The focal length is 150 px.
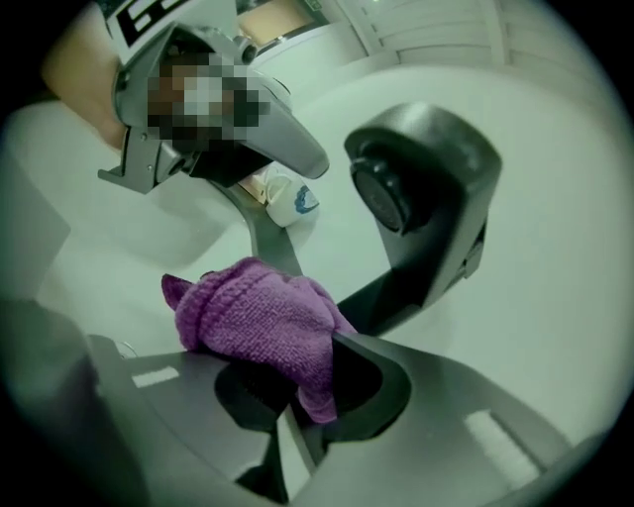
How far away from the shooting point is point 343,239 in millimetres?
251

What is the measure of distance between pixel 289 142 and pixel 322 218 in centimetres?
22.1

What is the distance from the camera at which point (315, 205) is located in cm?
28.6

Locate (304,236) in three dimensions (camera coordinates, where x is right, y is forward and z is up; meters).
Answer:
(-0.026, 0.298, 0.033)

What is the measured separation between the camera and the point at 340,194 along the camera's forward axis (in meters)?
0.30

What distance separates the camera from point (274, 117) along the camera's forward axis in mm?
62

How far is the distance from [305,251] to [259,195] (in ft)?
0.48

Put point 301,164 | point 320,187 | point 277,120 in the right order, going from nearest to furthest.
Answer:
point 277,120 < point 301,164 < point 320,187

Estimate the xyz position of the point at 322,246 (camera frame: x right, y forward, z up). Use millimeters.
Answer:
(9, 267, 12)

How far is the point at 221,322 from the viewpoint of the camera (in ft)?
0.20

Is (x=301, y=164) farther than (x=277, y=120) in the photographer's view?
Yes

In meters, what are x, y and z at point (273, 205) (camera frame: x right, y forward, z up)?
(-0.084, 0.274, 0.091)

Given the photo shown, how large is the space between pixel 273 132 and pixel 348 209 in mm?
221

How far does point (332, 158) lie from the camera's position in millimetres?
385

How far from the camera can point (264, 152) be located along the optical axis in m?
0.07

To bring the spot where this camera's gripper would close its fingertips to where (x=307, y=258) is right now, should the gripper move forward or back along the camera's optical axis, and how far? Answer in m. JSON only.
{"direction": "forward", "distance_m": 0.166}

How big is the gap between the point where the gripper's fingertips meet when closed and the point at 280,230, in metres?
0.23

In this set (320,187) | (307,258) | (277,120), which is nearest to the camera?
(277,120)

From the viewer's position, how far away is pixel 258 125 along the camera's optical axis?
6.2 cm

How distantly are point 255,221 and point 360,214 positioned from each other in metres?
0.18

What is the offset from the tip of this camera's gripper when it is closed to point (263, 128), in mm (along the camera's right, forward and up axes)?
(-22, -42, 120)

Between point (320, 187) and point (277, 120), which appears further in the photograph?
point (320, 187)

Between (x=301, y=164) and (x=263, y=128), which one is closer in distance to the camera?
(x=263, y=128)

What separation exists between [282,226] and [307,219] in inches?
2.15

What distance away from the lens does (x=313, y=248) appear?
27.5 centimetres

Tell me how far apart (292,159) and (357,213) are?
0.637 ft
